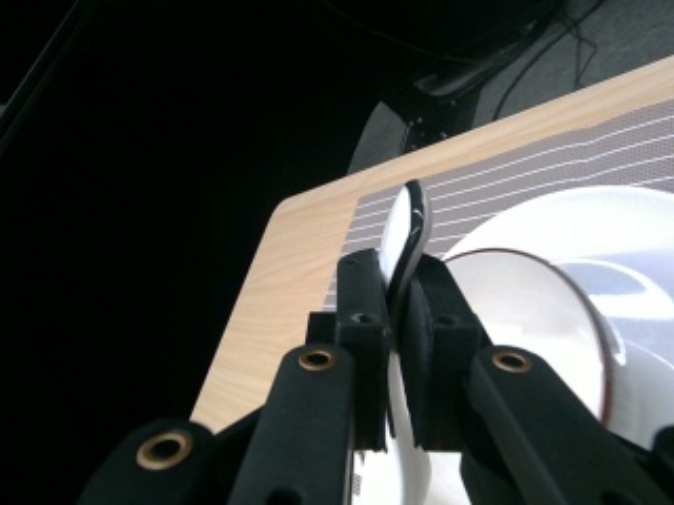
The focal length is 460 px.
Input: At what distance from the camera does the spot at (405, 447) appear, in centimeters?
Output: About 8.6 cm.
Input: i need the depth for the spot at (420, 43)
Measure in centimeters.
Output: About 156.5 cm.
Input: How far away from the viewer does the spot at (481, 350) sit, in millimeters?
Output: About 72 mm.
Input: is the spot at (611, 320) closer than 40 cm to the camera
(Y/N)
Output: Y.
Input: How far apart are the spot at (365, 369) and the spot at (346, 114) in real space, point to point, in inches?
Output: About 59.2 in.
